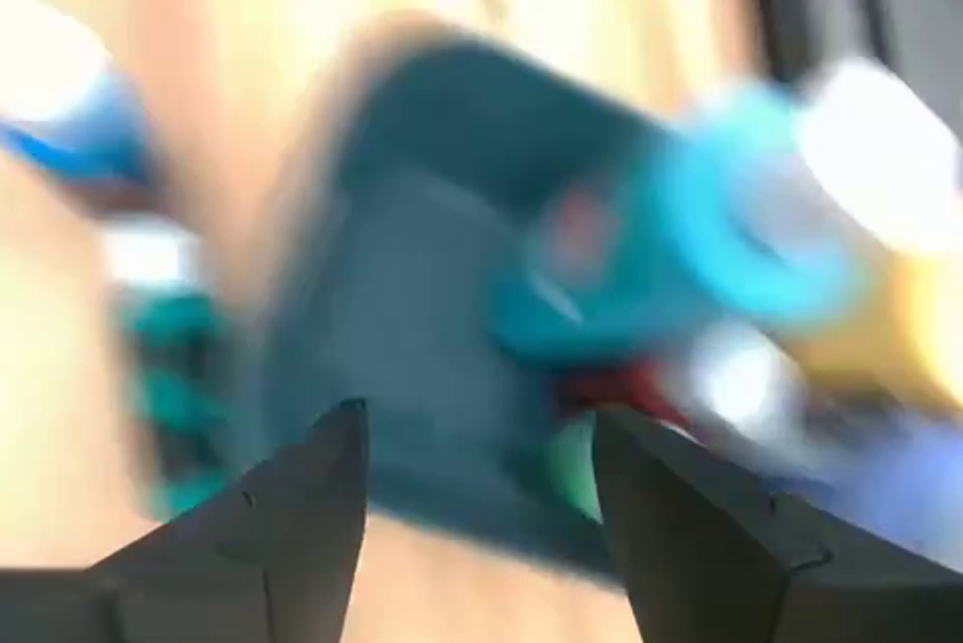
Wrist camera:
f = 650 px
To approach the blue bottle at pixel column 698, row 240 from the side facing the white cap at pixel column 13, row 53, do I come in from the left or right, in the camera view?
Left
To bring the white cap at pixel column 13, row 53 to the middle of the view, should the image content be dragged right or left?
Right
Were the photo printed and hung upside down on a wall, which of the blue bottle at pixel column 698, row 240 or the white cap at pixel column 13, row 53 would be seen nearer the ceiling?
The blue bottle
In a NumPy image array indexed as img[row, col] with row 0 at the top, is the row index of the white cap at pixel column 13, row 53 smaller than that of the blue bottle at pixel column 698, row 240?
Yes
